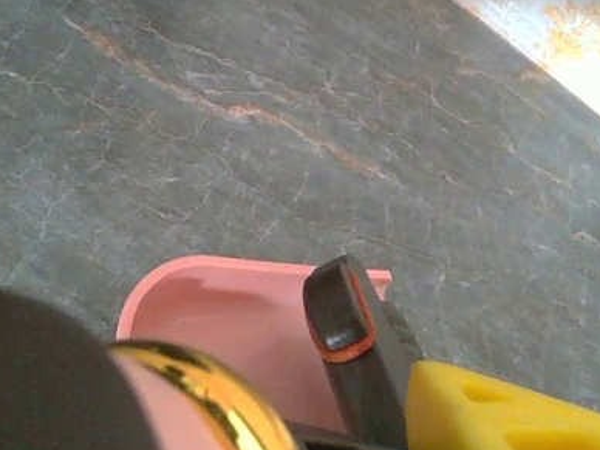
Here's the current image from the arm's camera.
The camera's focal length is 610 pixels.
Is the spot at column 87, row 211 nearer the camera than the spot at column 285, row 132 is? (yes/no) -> yes
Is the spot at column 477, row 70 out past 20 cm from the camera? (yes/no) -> yes
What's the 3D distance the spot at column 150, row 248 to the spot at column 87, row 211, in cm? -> about 2.9 cm
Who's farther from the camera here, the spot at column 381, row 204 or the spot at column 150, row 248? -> the spot at column 381, row 204
